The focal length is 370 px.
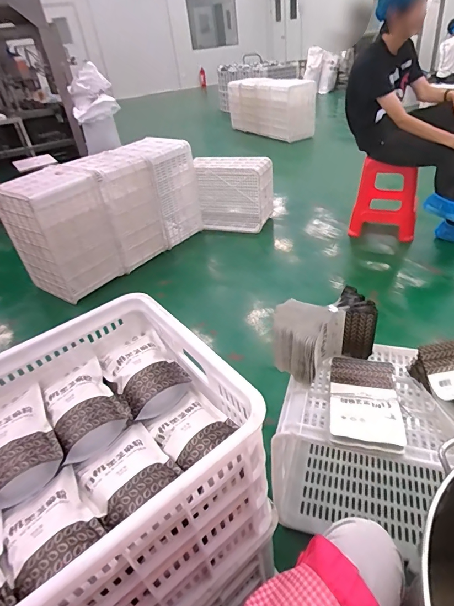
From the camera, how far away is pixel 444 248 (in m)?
2.27

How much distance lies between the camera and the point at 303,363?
814mm

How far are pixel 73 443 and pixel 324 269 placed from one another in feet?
6.31

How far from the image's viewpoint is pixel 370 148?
218.6 centimetres

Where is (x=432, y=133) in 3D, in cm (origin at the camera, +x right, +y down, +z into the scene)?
(106.1, -87.3, 185.3)

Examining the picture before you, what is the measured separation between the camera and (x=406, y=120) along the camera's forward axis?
190.0 centimetres

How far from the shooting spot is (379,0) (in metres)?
1.82

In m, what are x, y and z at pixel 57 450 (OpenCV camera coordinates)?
(-0.260, 0.227, 0.570)

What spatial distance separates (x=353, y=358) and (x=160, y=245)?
74.61 inches

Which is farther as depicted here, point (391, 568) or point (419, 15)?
point (419, 15)

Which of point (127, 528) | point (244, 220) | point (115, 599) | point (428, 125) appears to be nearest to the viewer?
point (127, 528)

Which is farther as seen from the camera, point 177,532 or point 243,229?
point 243,229

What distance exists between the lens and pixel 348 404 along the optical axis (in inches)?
30.25

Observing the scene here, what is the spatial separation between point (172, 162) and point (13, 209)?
1.02 meters

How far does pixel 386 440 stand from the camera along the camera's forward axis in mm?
684

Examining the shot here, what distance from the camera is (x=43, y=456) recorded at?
0.55 metres

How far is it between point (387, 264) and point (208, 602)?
2.23 m

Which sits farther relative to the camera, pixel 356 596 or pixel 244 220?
pixel 244 220

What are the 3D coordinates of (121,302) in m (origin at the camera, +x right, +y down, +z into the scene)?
(-0.217, -0.001, 0.756)

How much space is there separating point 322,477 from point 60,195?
6.210ft

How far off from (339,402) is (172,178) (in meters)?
2.09

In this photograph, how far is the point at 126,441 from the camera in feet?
1.93

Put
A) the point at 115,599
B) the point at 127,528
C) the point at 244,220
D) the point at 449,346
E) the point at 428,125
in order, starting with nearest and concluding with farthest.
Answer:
the point at 127,528 < the point at 115,599 < the point at 449,346 < the point at 428,125 < the point at 244,220
